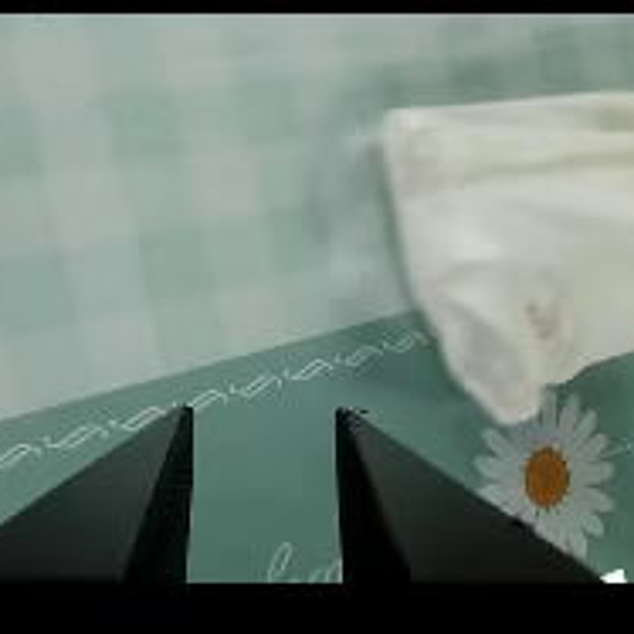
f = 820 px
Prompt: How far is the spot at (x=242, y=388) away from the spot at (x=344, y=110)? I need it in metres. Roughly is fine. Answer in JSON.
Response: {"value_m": 0.18}

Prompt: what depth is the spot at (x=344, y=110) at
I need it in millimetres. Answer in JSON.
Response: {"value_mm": 498}

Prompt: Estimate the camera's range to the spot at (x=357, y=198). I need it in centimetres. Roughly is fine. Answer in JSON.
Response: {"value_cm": 50}

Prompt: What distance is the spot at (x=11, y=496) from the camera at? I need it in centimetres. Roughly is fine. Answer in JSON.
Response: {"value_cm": 39}

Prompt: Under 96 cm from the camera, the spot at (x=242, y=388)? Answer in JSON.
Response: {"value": true}

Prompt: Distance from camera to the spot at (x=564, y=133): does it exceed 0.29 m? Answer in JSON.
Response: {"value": true}

